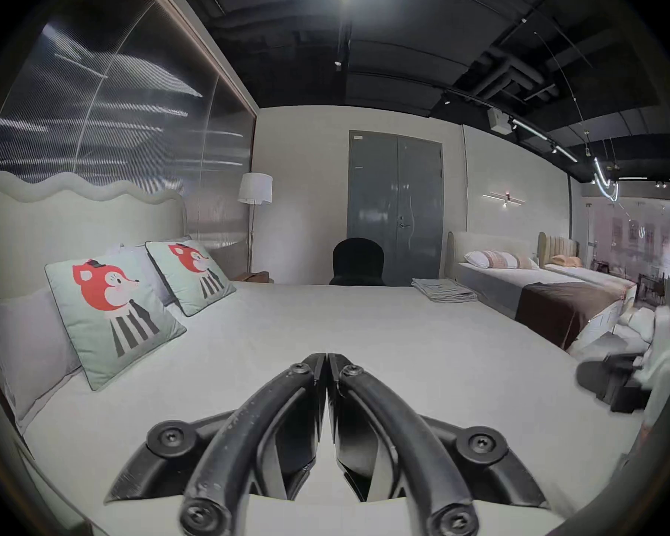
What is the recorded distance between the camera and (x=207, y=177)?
1.621 meters

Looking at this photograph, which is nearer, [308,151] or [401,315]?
[401,315]

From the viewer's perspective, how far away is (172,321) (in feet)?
1.859

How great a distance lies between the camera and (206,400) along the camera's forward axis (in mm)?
343

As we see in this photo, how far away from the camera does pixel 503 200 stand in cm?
275.0

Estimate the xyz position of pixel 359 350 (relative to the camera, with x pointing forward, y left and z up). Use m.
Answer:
(0.604, -0.073, -0.250)

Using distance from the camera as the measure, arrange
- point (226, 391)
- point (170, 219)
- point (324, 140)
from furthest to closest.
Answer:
point (324, 140) → point (170, 219) → point (226, 391)

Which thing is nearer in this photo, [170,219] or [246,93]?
[170,219]

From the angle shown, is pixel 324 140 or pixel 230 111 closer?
pixel 230 111

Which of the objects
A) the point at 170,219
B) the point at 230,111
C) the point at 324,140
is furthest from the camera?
the point at 324,140

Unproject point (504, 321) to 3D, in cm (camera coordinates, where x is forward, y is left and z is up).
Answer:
(75.0, -77.8, -24.5)

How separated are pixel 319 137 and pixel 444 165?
1.894 metres

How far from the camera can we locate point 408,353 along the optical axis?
58.0 cm

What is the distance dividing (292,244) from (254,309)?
1974 millimetres

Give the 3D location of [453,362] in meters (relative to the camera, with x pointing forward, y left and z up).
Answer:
(0.512, -0.344, -0.274)

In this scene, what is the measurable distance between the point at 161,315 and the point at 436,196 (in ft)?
10.766

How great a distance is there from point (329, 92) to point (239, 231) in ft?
7.984

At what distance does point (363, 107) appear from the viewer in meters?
2.502

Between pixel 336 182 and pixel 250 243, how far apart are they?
141.7cm

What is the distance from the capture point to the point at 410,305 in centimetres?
99.9

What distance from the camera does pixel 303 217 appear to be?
274.4cm

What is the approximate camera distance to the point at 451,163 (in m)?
2.684

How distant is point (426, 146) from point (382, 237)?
1.582 meters
